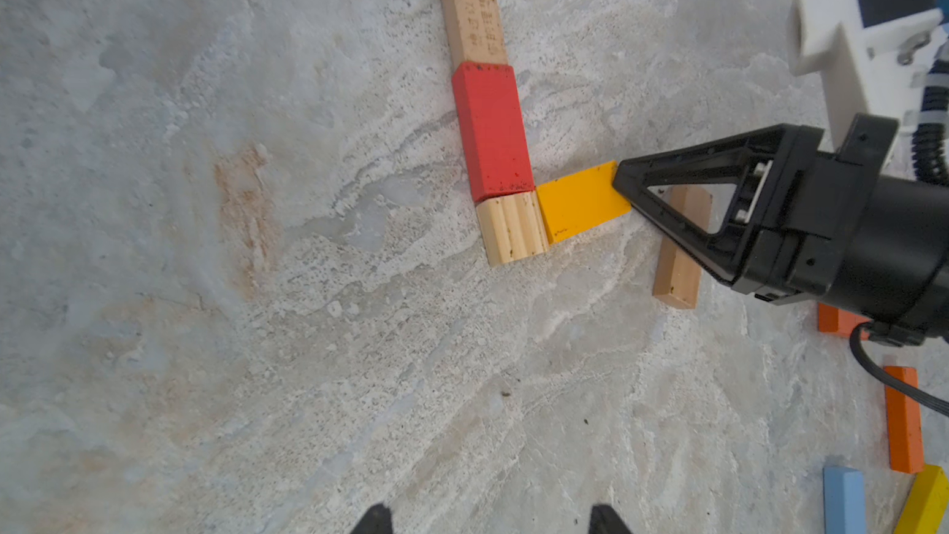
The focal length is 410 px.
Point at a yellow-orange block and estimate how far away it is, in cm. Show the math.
Location: (582, 202)
Opposite edges: (573, 174), (591, 228)
Apparent span = sqrt((591 - 573)**2 + (228 - 174)**2) = 57 px
Real span ~ 2.9 cm
Depth = focal length * real span / apparent span = 410 * 2.9 / 57 = 20.9 cm
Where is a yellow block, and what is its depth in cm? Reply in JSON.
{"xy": [924, 515], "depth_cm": 37.9}
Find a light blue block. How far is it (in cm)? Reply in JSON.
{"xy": [843, 512], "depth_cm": 31.8}
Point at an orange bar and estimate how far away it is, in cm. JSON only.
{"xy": [904, 419], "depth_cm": 38.0}
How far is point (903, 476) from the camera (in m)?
0.40
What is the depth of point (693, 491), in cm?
26.3
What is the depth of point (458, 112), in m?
0.21
